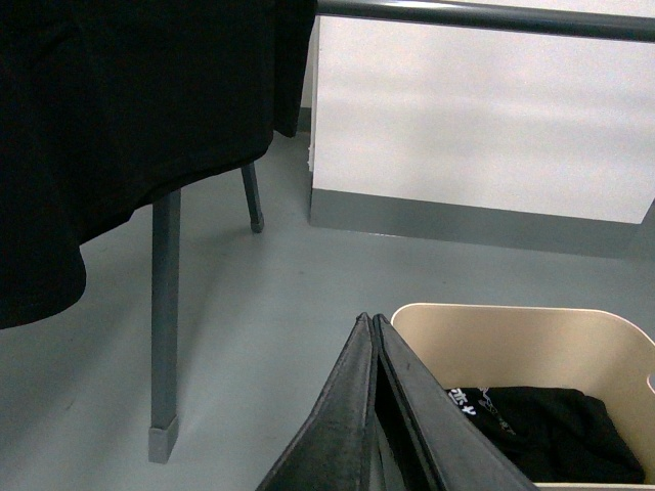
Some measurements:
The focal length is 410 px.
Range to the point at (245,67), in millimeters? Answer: About 419 millimeters
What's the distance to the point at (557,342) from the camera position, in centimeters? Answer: About 63.9 centimeters
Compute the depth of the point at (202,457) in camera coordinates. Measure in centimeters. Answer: About 61.8 centimeters
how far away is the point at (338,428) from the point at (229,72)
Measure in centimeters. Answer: About 41.5 centimeters
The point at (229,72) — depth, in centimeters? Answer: About 40.8 centimeters
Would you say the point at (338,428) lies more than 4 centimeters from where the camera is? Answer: Yes
